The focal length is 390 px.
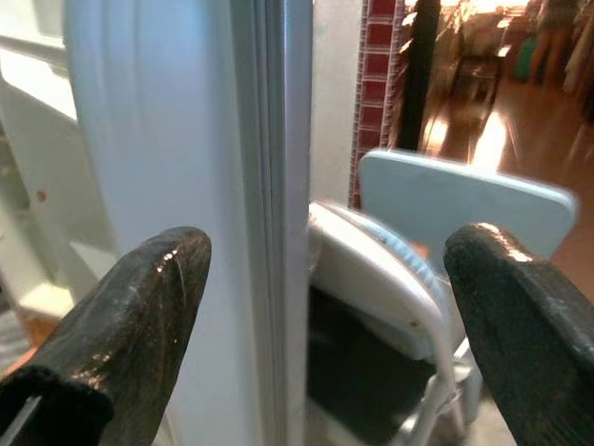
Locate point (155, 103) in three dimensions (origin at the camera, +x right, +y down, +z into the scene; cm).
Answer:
(-7.5, -6.3, 20.0)

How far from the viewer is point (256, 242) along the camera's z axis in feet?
0.825

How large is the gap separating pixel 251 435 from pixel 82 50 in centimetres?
35.1

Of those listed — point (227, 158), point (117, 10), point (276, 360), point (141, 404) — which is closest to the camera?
point (141, 404)

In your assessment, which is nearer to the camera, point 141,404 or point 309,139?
point 141,404

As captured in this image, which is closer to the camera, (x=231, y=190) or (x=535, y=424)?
(x=535, y=424)

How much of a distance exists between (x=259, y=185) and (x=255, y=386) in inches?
7.67

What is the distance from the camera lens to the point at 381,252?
308 mm

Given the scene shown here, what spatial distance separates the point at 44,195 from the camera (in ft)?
1.621

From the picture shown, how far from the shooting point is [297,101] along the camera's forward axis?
20.8 centimetres

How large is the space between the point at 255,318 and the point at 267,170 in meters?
0.124

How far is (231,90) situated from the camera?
0.681ft

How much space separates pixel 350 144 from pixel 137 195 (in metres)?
0.670

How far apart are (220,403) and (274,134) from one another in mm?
244

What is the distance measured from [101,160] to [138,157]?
19 millimetres

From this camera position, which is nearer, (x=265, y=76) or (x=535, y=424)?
(x=535, y=424)

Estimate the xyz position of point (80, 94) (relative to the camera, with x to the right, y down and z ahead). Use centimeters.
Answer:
(-10.6, -6.3, 18.5)

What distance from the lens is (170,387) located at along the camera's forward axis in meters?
0.076

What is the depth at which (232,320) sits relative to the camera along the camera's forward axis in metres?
0.290

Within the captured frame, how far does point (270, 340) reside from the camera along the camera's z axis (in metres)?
0.295

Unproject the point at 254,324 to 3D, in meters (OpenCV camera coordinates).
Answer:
(-0.033, 0.078, 0.293)

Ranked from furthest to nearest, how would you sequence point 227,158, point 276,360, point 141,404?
point 276,360
point 227,158
point 141,404

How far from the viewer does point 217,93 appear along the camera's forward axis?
0.685 feet
